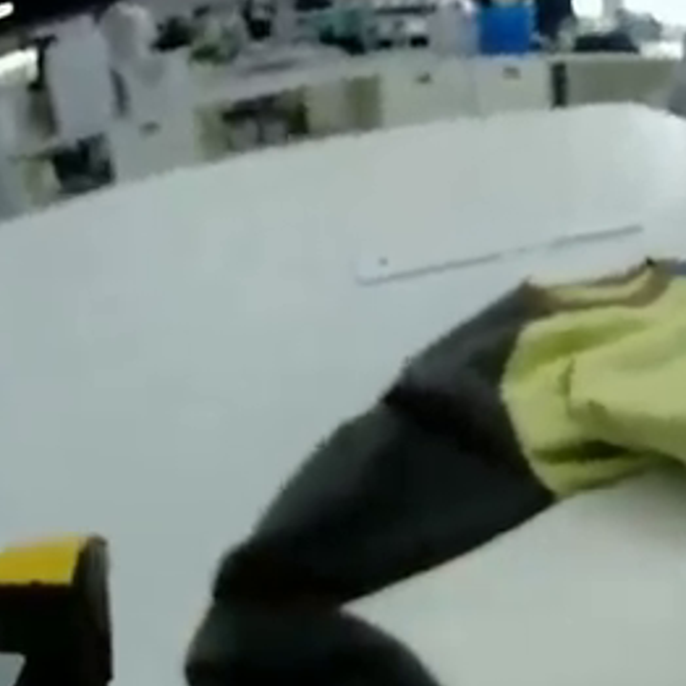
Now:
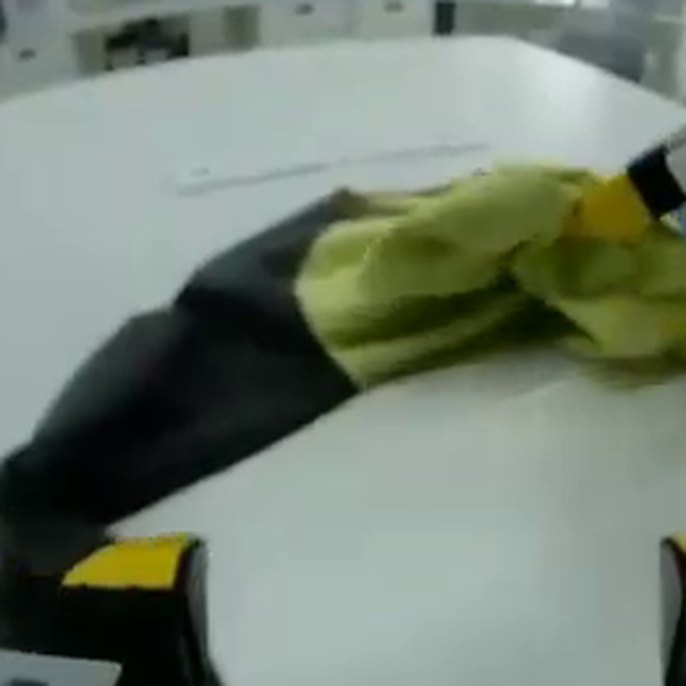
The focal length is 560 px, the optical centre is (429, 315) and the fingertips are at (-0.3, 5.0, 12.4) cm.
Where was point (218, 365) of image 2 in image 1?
[431, 466]
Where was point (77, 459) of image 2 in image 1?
[303, 554]
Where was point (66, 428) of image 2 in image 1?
[289, 526]
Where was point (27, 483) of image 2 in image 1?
[253, 575]
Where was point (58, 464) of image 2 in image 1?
[285, 559]
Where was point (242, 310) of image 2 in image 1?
[451, 412]
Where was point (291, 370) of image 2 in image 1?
[506, 470]
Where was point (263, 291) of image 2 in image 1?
[471, 394]
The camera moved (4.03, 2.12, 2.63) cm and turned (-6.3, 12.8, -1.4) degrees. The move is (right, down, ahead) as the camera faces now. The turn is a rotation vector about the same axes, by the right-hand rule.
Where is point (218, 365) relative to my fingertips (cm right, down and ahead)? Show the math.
Same point in image 1: (431, 466)
Lens distortion: too large to triangulate
Depth by eye: about 24.7 cm
Right of the camera: about -9.8 cm
Down from the camera: about 2.3 cm
Offset = (right, down, depth) - fingertips = (-9.8, 2.3, 24.7) - (-0.3, 5.0, 12.4) = (-9.5, -2.7, 12.3) cm
Between the fingers? no
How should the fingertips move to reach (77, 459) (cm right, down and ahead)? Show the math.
Same point in image 1: (303, 554)
Lens distortion: too large to triangulate
Depth by eye: about 18.7 cm
Right of the camera: about -14.2 cm
Down from the camera: about 5.8 cm
Offset = (right, down, depth) - fingertips = (-14.2, 5.8, 18.7) - (-0.3, 5.0, 12.4) = (-13.9, 0.8, 6.3) cm
Between the fingers? no
